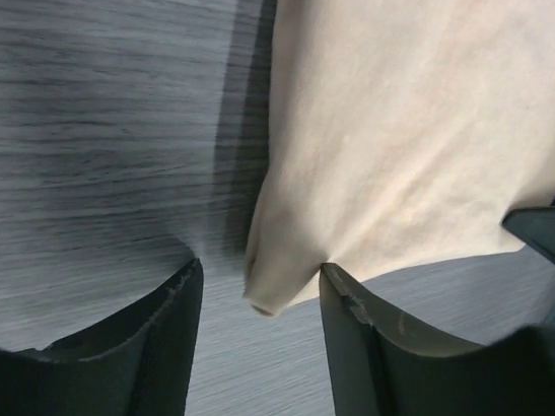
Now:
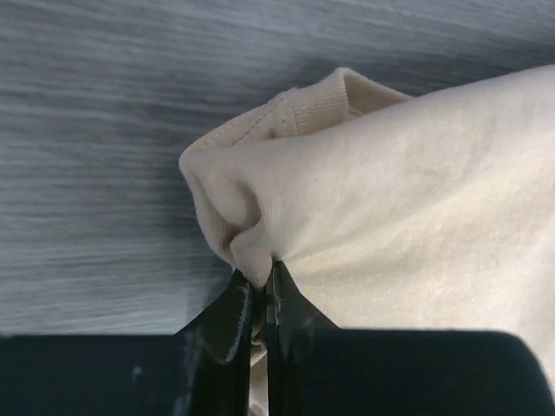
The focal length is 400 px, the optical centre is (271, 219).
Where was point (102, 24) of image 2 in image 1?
out of view
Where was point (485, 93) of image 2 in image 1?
out of view
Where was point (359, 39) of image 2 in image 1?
out of view
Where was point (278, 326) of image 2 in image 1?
on the gripper
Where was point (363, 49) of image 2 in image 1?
out of view
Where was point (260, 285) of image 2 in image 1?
on the gripper
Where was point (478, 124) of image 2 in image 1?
out of view
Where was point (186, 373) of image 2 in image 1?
on the gripper
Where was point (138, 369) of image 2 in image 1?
on the gripper
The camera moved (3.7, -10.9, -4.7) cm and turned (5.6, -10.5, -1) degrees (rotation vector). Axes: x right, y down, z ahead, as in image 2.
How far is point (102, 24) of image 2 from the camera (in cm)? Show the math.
Match in image 1: out of view, so can't triangulate
Depth by eye ≈ 10.7 cm
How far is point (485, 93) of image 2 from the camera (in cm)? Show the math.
Match in image 1: out of view, so can't triangulate
Depth by eye ≈ 14.8 cm
